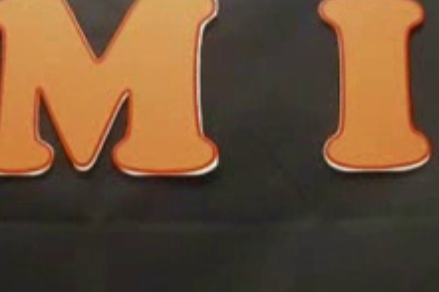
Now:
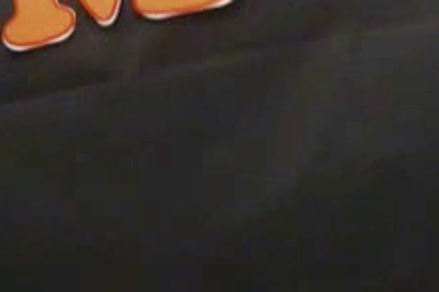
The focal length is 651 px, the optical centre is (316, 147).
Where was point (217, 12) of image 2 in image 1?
[192, 180]
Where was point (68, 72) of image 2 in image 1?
[37, 206]
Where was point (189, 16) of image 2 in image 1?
[164, 179]
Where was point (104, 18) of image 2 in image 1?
[81, 164]
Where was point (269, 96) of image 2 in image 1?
[225, 264]
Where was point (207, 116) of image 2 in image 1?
[162, 274]
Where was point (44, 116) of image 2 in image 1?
[3, 242]
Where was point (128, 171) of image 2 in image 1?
out of view
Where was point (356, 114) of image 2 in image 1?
out of view
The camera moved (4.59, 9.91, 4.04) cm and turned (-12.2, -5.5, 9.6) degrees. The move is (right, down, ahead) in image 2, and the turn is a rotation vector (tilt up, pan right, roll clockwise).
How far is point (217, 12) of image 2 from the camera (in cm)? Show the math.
Same point in image 1: (192, 180)
Lens distortion: too large to triangulate
Depth by eye ≈ 99.0 cm
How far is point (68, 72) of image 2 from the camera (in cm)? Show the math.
Same point in image 1: (37, 206)
Lens distortion: too large to triangulate
Depth by eye ≈ 99.8 cm
